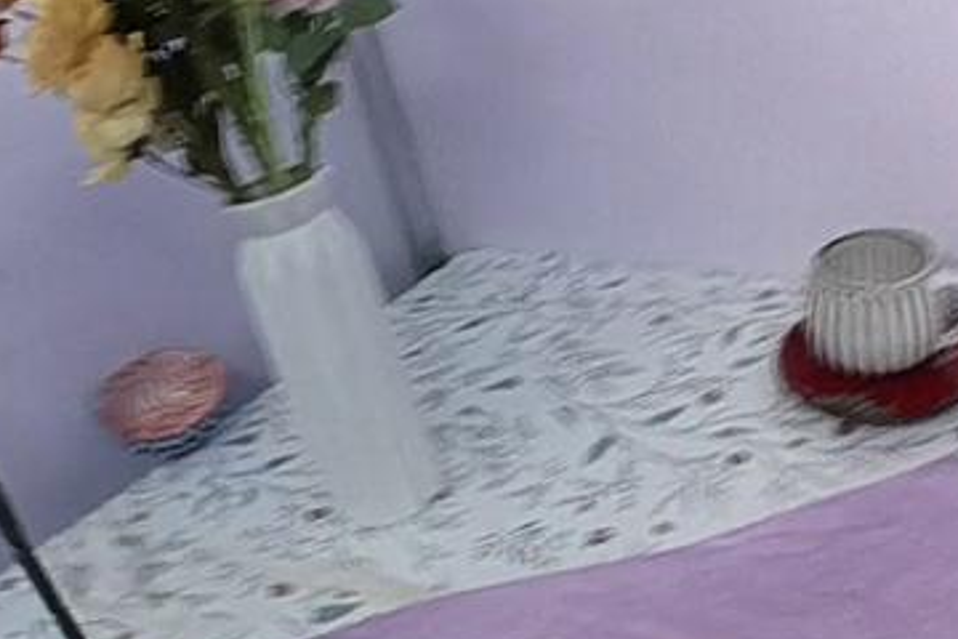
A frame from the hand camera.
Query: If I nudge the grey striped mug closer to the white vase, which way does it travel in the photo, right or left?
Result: left
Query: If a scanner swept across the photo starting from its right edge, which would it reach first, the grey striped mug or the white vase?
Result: the grey striped mug
